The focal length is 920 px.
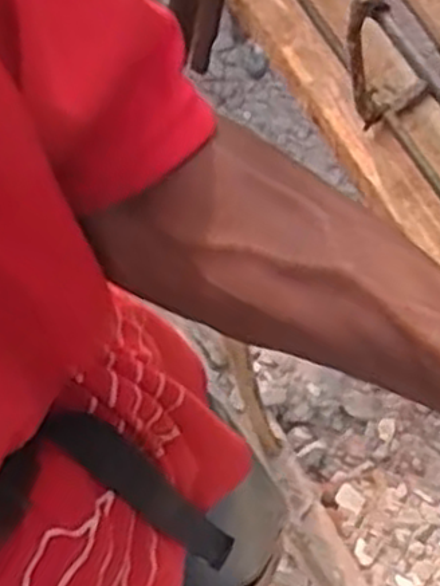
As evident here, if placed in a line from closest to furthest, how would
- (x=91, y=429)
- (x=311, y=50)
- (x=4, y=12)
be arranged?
(x=4, y=12) < (x=91, y=429) < (x=311, y=50)

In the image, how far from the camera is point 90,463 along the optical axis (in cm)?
47.7

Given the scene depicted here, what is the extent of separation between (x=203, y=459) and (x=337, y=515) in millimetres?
2329

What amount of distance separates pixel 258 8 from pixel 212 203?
23.4 centimetres

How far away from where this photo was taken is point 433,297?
1.076 feet

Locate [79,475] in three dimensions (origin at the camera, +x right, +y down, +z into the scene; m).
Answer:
(-0.071, 0.094, 0.476)

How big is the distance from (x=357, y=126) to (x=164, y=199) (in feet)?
0.584

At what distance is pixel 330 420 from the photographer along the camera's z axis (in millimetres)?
2890

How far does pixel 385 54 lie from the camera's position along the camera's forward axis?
514mm

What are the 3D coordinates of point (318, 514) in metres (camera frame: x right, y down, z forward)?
(0.309, 0.692, 2.828)

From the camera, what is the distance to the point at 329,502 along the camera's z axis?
9.359 ft

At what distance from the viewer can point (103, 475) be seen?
0.486m

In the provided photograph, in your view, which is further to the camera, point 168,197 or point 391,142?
point 391,142

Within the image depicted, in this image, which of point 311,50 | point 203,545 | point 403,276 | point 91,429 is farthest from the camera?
point 203,545

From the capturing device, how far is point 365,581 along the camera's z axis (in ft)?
8.853

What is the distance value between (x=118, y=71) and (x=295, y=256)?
0.092 m

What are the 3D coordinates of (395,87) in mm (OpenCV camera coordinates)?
(98, -114, 507)

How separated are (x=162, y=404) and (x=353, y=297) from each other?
8.92 inches

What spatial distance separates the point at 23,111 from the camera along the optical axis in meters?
0.310

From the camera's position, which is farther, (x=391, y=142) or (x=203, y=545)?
(x=203, y=545)

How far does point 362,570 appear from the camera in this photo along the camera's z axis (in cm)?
271.5

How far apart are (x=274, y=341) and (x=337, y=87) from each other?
215mm

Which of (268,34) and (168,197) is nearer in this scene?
(168,197)
